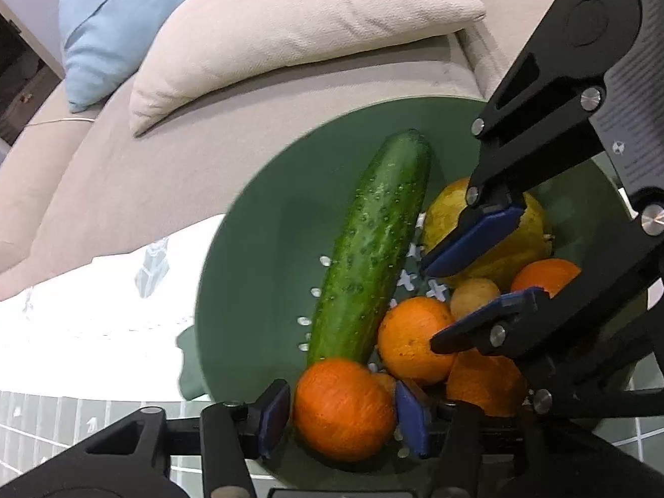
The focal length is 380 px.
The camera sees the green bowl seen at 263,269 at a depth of 200 millimeters.
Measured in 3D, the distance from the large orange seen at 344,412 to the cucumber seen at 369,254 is 77 millimeters.
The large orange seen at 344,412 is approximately 44 millimeters in width.
